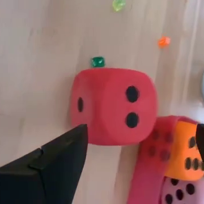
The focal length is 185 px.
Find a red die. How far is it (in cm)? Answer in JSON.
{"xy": [112, 106], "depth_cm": 17.8}
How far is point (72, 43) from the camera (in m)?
0.235
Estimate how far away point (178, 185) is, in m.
0.277
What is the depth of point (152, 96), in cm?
21.0
